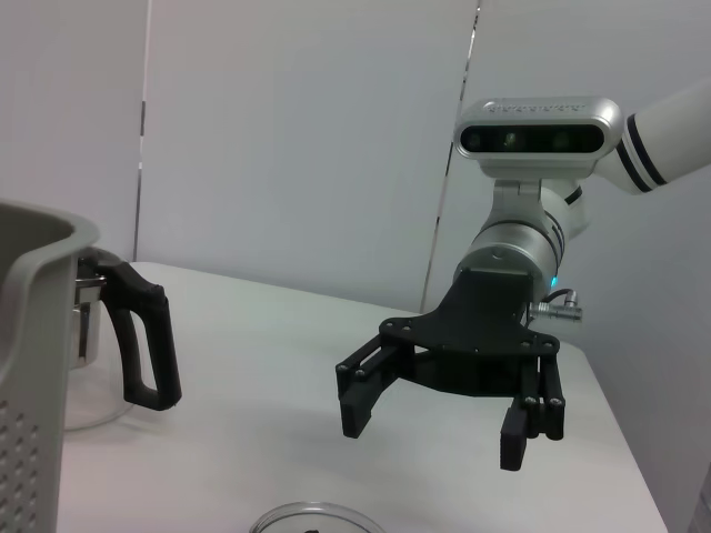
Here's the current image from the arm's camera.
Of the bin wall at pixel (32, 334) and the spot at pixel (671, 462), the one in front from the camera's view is the bin wall at pixel (32, 334).
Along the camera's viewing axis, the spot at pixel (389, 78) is 81 cm out.
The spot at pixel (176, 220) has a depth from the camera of 88 cm.
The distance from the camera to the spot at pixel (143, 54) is 82 cm.
